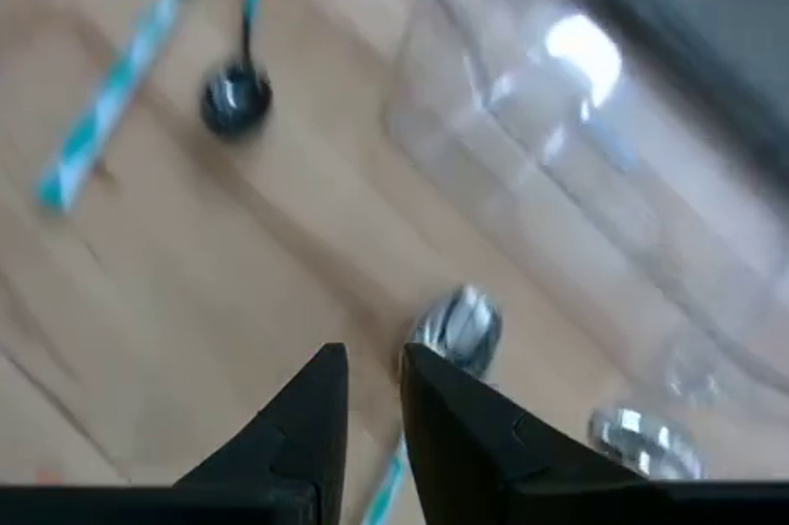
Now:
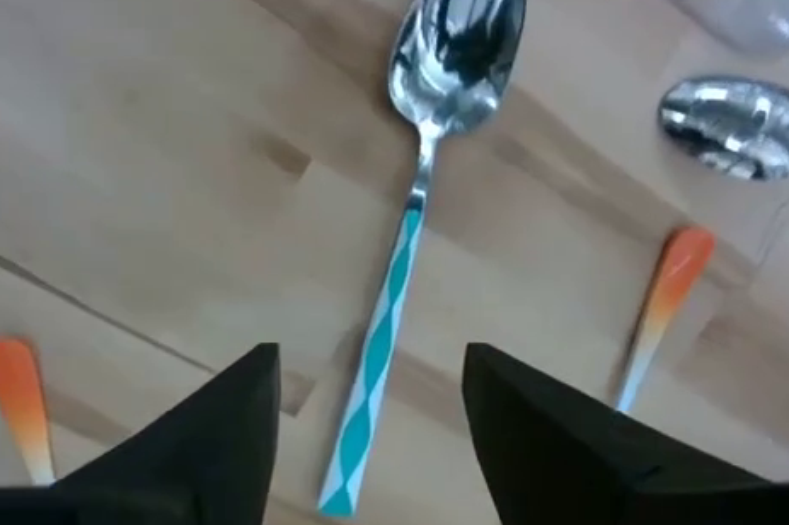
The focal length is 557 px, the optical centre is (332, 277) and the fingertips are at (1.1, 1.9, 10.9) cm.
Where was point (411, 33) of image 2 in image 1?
[420, 333]
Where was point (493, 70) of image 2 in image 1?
[470, 366]
